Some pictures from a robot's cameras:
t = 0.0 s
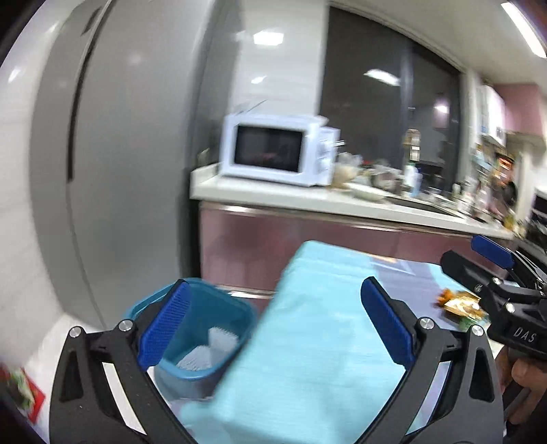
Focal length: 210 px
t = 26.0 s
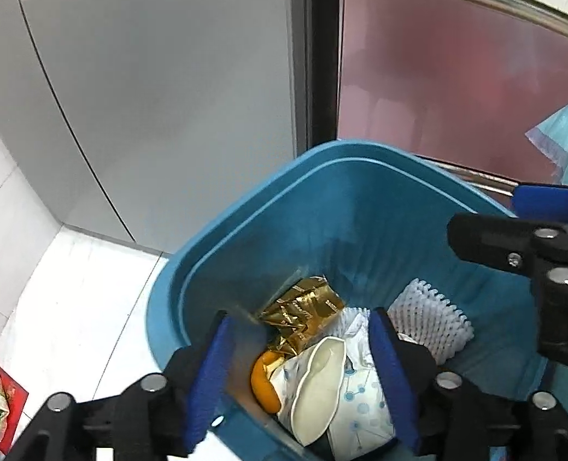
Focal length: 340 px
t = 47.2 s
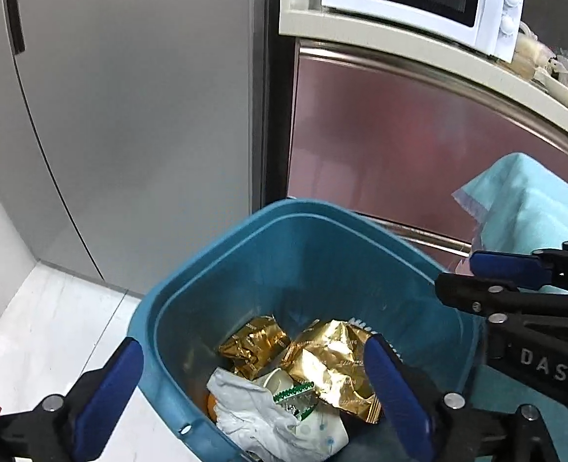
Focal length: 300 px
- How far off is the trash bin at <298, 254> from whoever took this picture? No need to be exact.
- approx. 298 millimeters
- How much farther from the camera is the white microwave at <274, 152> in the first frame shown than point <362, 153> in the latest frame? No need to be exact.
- 271 millimeters
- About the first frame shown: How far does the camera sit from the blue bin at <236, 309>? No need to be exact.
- approx. 379 millimeters
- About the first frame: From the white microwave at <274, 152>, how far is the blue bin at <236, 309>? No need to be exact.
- approx. 603 millimeters
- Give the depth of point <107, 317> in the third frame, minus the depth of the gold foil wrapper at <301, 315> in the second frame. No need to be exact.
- 629 millimeters
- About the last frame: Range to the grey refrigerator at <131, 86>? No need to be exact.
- approx. 471 millimeters
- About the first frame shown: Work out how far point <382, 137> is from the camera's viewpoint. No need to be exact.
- approx. 1280 millimeters
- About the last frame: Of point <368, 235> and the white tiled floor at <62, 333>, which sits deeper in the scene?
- the white tiled floor at <62, 333>
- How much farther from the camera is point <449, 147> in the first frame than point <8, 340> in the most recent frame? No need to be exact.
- 577 millimeters
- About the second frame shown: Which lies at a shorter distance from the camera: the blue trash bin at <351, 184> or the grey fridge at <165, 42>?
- the blue trash bin
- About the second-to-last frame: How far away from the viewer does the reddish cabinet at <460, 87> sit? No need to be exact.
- approx. 420 millimeters
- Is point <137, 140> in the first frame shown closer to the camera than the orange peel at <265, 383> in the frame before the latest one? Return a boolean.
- false
